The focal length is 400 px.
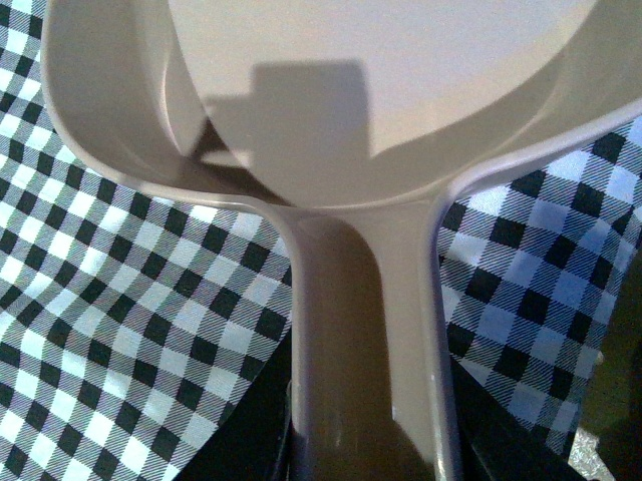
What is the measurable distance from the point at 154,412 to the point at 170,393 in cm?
1.0

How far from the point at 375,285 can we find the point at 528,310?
81 millimetres

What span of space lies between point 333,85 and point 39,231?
0.15 meters

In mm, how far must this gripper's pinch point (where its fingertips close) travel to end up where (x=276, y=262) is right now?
62

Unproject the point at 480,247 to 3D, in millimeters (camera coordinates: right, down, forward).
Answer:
(56, 0, 139)

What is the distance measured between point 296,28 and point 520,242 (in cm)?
12.2

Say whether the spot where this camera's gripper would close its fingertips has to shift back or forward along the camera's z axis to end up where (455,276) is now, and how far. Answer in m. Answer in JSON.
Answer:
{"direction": "forward", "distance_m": 0.038}

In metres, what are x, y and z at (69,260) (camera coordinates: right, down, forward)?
(-0.115, 0.006, 0.182)

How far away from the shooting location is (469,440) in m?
0.07

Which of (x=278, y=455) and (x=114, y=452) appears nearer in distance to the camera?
(x=278, y=455)

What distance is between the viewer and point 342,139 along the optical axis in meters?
0.15

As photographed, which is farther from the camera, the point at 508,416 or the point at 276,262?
the point at 276,262

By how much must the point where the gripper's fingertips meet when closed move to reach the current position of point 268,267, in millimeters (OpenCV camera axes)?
(-29, -13, 54)

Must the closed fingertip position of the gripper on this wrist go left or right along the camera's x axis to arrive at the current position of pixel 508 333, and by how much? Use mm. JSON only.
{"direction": "right", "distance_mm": 56}

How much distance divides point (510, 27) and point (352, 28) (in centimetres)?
5.8

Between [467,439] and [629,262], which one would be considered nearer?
[467,439]

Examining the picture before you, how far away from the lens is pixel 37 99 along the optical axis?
200mm

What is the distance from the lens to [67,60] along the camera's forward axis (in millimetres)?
145

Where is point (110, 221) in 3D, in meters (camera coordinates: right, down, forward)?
(-0.095, -0.011, 0.180)

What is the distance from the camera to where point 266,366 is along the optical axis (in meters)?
0.08

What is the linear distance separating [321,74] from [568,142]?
0.11 meters

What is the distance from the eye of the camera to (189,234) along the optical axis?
169 millimetres

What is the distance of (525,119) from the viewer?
13.7 centimetres

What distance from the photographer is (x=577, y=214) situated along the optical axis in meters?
0.14

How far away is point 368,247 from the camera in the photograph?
0.09 metres
